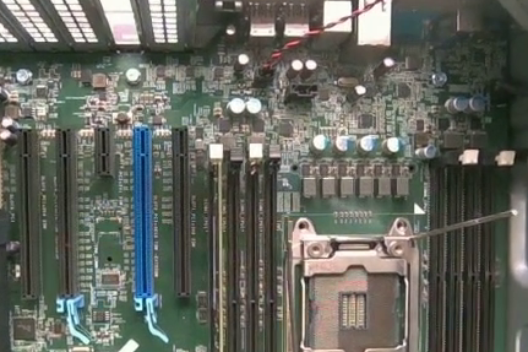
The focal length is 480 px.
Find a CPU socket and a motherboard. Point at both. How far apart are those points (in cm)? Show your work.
CPU socket: pixel (350, 296), depth ≈ 26.9 cm
Motherboard: pixel (208, 204), depth ≈ 26.5 cm
Offset across the image ≈ 9.4 cm
Depth offset = 26.9 - 26.5 = 0.4 cm
Straight-line distance = √(offset across the image² + depth offset²) = √(9.4² + 0.4²) = 9.4 cm
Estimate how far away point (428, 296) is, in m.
0.274
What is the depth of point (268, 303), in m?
0.267
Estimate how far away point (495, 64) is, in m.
0.272
